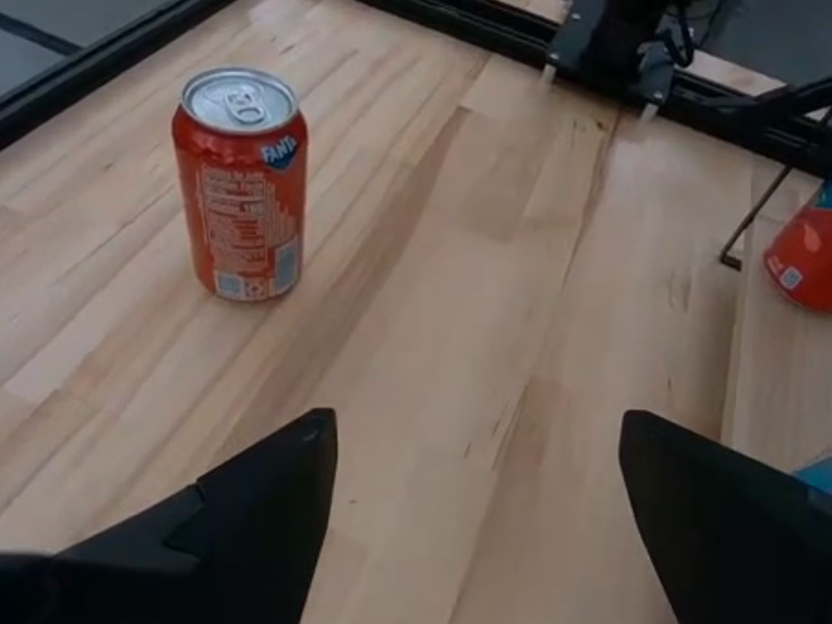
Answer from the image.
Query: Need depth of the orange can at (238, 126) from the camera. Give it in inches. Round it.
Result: ~11in
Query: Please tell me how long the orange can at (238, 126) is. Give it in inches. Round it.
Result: ~5in
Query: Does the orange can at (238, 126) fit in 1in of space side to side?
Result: no
